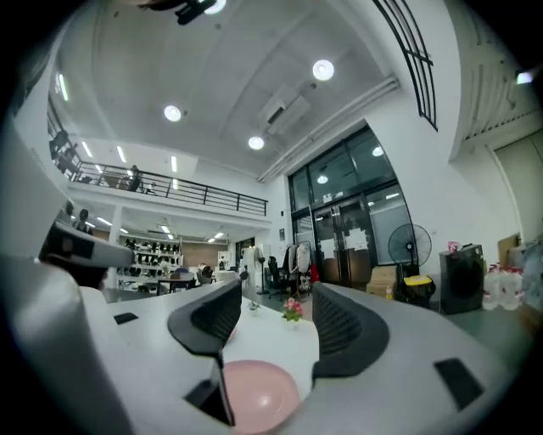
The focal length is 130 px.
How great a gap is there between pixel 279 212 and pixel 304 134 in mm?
3813

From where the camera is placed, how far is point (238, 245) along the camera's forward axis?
358.21 inches

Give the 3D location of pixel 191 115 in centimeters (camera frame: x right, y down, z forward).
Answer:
(-352.7, -448.7, 398.0)

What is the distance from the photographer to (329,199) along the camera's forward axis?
14.199ft

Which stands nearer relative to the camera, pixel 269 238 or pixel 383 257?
pixel 383 257

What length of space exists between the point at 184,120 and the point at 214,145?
6.086 ft

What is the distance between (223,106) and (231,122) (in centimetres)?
80.9

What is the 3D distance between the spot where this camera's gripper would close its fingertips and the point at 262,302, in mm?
4146

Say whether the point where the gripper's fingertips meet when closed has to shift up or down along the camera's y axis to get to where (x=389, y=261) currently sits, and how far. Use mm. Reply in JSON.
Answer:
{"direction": "down", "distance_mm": 997}

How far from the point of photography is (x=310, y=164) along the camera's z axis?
5.503 metres

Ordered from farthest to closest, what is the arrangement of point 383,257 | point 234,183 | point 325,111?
point 234,183 > point 325,111 > point 383,257

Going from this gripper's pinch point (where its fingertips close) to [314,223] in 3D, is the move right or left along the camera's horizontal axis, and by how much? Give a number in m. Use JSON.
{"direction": "right", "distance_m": 1.544}

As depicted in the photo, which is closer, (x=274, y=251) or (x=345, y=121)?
(x=345, y=121)

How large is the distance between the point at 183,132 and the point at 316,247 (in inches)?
302.41

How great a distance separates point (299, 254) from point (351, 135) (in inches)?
188.69

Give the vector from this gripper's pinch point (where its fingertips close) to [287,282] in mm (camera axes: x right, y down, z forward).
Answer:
(449, 2056, 4106)

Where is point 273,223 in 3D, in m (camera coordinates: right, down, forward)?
(-0.041, 0.112, 6.369)

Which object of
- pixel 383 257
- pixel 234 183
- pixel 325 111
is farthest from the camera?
pixel 234 183

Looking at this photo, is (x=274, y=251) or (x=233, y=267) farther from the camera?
(x=233, y=267)

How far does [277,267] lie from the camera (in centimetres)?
381.9

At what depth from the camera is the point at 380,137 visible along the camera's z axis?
2.735 m

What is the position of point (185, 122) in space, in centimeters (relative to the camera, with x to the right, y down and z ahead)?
(-395.3, -439.1, 419.6)

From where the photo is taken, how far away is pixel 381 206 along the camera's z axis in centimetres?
301.7

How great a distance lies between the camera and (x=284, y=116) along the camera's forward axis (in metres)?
4.021

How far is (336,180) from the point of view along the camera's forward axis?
4339mm

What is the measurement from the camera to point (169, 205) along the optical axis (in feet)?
13.121

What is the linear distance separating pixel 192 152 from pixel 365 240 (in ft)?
25.200
